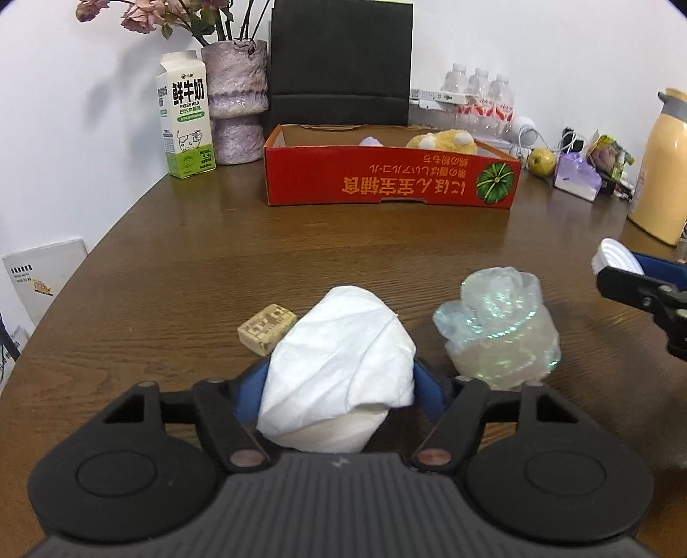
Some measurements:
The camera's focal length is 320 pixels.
Say which is more distant from the camera: the crumpled iridescent plastic wrapper seen at (498, 330) or the yellow plush toy seen at (442, 139).

the yellow plush toy

Say which is more distant from the camera: the brown table seen at (214, 266) or the red cardboard box seen at (390, 180).

the red cardboard box

Say which is more distant from the camera: the milk carton seen at (184, 124) or the crumpled white tissue seen at (339, 369).

the milk carton

Say which is more distant from the camera: the black paper bag seen at (339, 64) or the small tan block seen at (267, 328).

the black paper bag

Say which is more distant from the camera: the surface at (381, 404) or the surface at (574, 104).

the surface at (574, 104)

